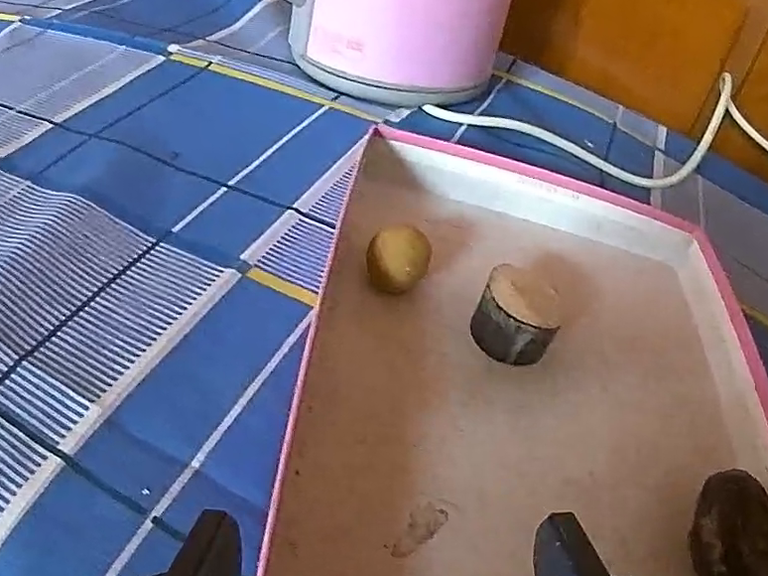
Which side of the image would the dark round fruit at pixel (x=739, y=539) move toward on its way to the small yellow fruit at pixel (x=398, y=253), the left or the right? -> left
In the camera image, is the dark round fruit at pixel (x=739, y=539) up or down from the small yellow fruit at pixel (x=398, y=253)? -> down
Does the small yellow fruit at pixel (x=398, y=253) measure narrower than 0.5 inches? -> nope
